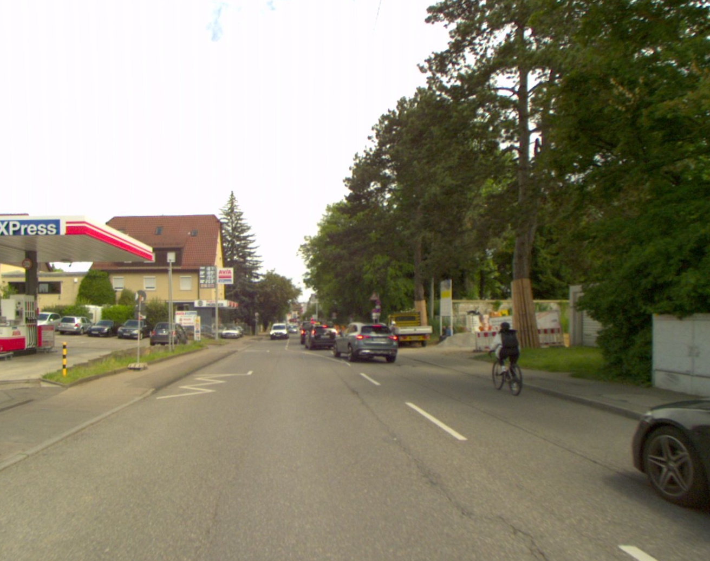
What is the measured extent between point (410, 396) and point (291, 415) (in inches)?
127

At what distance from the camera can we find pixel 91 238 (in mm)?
14127

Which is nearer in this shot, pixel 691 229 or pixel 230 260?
pixel 691 229

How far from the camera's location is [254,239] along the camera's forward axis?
70.7 metres

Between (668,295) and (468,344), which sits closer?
(668,295)

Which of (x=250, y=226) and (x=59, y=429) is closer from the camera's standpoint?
(x=59, y=429)

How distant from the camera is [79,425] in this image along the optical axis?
7598 mm

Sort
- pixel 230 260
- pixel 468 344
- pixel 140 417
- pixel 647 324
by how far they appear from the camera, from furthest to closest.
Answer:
pixel 230 260, pixel 468 344, pixel 647 324, pixel 140 417

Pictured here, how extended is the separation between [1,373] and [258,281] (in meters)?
56.1

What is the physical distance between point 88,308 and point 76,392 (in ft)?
108

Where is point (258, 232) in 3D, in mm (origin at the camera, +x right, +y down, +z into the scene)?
(-14095, -6820, 69186)

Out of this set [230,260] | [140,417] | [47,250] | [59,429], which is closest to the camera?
[59,429]

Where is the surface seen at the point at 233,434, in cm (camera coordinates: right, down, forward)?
(-188, 235, 717)

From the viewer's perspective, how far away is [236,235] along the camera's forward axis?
67.1 metres

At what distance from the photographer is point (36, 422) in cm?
771

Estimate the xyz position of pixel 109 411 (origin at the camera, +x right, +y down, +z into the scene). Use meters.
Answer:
(-4.93, 2.59, 8.98)

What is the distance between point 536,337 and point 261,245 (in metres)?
52.1

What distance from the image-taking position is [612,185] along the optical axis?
1218cm

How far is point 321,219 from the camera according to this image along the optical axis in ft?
205

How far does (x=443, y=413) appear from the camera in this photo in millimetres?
8795

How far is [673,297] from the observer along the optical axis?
1110cm

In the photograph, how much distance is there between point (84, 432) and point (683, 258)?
11.2 meters

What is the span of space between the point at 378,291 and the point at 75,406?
40.9 meters
